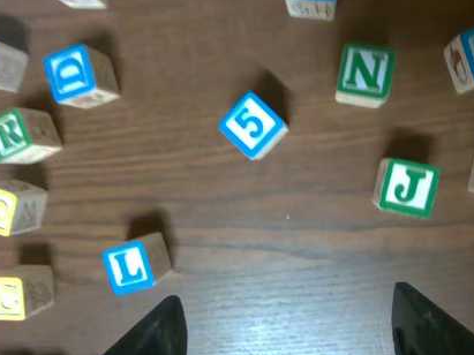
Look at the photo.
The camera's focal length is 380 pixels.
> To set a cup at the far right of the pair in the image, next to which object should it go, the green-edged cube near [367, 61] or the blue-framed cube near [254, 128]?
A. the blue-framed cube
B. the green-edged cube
B
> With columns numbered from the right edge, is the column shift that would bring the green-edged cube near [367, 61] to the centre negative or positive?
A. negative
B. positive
B
